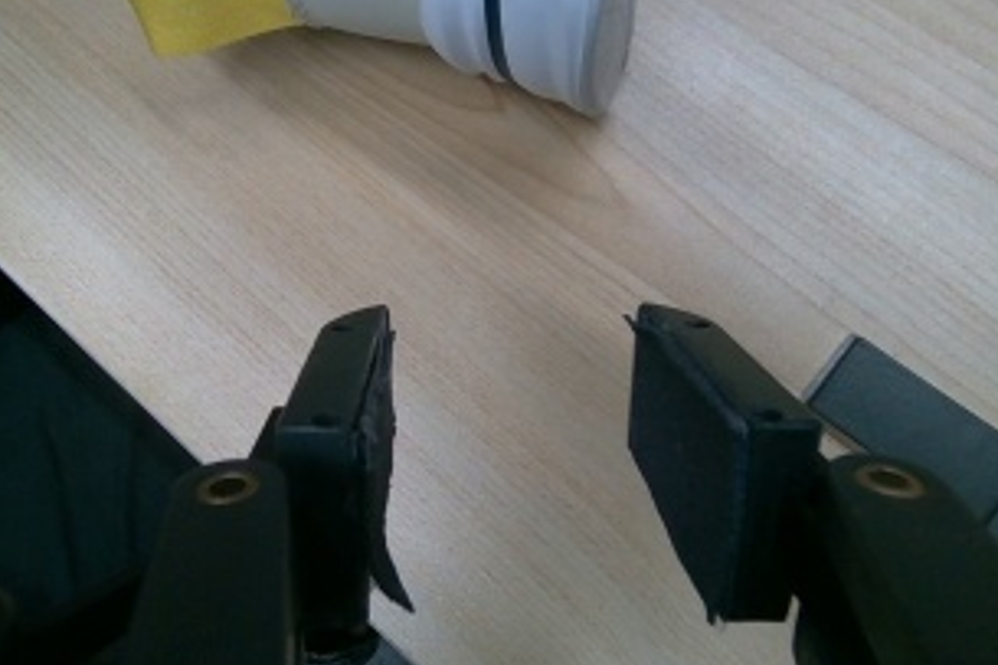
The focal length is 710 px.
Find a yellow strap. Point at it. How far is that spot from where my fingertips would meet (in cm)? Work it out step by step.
Where the fingertips would meet: pixel (509, 352), depth ≈ 11.2 cm
Yellow strap: pixel (220, 8), depth ≈ 15.4 cm
Forward = object depth - fingertip depth = 15.4 - 11.2 = 4.2 cm
Right of the fingertips ≈ -5.9 cm
Down from the fingertips ≈ -7.2 cm
Distance = √(forward² + right² + down²) = √(4.2² + (-5.9)² + (-7.2)²) = 10.2 cm
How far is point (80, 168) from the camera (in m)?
0.198
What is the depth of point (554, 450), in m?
0.173
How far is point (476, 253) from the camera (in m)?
0.181
